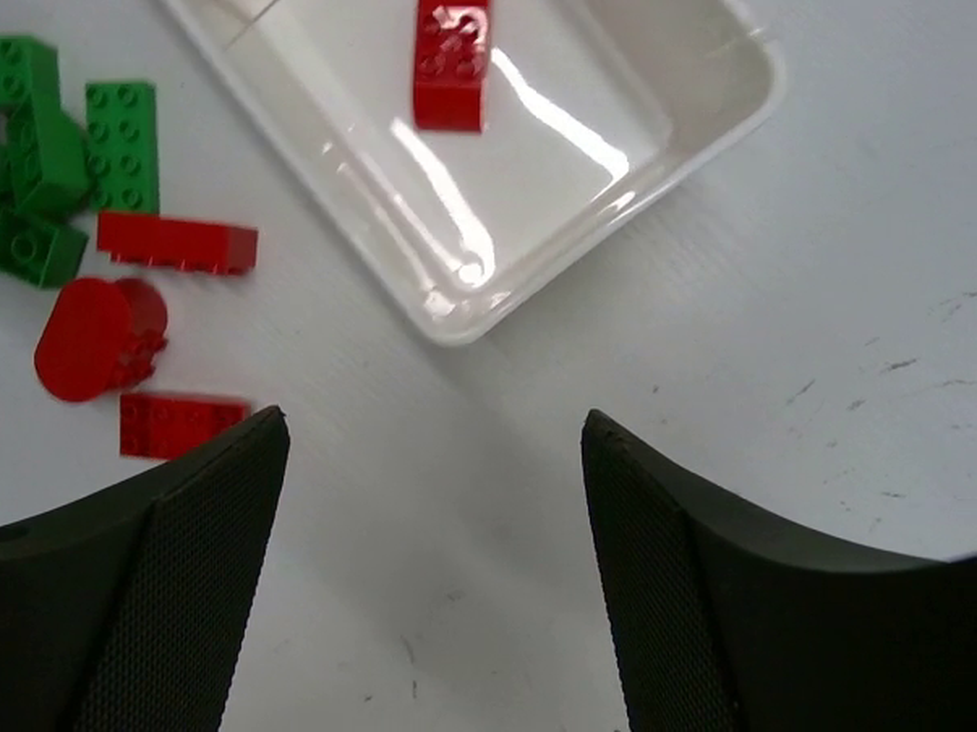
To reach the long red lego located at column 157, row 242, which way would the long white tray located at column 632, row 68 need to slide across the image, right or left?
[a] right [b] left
[b]
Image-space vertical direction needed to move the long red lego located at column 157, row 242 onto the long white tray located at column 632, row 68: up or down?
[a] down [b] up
[b]
